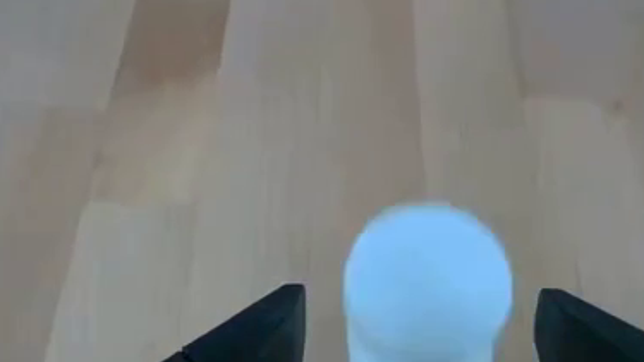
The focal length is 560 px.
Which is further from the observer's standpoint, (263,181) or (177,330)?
(263,181)

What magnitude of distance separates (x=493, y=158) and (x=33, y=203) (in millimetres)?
193

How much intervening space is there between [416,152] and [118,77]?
143 millimetres

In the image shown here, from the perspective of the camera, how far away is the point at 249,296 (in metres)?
0.212

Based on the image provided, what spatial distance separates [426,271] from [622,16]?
22.8 cm

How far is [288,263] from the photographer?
21.8cm

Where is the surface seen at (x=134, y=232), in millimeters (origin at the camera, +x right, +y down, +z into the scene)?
(-74, 21, 229)

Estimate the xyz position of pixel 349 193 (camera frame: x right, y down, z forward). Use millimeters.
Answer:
(12, 5, 232)

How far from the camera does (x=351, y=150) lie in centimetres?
24.3

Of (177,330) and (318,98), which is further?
(318,98)

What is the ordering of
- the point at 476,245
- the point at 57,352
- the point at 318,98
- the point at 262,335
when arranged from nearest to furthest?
the point at 262,335 < the point at 476,245 < the point at 57,352 < the point at 318,98

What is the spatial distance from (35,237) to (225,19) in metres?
0.135

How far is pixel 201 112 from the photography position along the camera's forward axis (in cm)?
25.8

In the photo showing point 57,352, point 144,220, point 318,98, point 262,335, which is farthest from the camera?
point 318,98

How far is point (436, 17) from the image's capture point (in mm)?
281

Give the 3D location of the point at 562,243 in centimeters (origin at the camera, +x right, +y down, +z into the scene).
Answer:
(9.7, 2.5, 21.5)

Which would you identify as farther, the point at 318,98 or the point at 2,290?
the point at 318,98

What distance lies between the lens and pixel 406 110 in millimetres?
252

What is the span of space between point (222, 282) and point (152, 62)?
0.391 ft

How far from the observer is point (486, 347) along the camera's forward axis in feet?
0.388

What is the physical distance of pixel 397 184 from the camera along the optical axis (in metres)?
0.233

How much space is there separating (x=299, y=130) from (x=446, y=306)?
145 mm

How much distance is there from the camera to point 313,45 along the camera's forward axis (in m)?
0.275
